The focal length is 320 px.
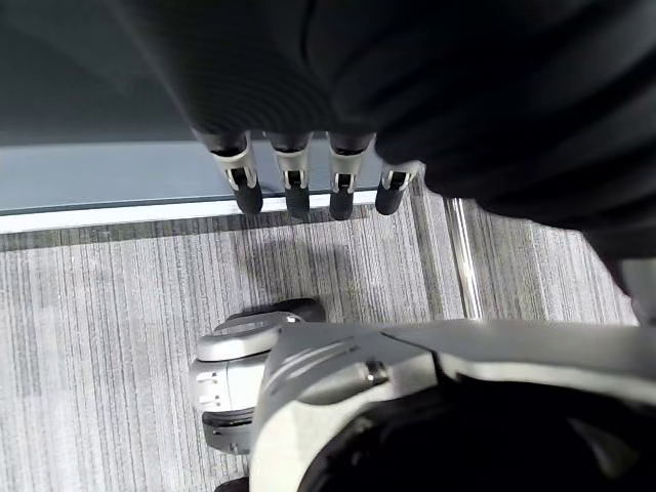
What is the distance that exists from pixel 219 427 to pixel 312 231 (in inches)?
17.61

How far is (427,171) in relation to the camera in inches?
2.99

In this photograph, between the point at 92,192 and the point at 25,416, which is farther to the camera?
the point at 25,416

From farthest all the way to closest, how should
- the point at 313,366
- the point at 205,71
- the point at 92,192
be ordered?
the point at 92,192, the point at 313,366, the point at 205,71

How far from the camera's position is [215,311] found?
0.582m

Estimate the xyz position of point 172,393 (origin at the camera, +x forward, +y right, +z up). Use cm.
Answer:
(55.4, -27.9, -22.1)

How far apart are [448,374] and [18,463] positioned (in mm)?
736

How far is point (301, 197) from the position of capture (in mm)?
227

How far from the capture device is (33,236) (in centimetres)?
52.6

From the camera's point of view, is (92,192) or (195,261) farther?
(195,261)

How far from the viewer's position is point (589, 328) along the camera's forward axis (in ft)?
0.400

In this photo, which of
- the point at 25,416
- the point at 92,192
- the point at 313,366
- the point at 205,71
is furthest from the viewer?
the point at 25,416

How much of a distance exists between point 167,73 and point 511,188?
76 millimetres

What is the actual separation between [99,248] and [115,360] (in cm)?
19.0

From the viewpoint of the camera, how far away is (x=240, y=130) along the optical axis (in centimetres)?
9.9

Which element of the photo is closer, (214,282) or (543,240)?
(214,282)

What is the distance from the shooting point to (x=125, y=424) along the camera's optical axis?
0.533 m

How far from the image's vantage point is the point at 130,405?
1.762ft

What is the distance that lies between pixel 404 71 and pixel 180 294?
1.957 ft

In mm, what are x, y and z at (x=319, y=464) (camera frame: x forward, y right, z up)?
(71, -4, -44)

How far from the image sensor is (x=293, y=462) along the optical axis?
7.7 centimetres

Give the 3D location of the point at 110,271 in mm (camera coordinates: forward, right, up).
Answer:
(548, -382, -12)

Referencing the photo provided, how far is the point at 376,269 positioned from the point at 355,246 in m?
0.066
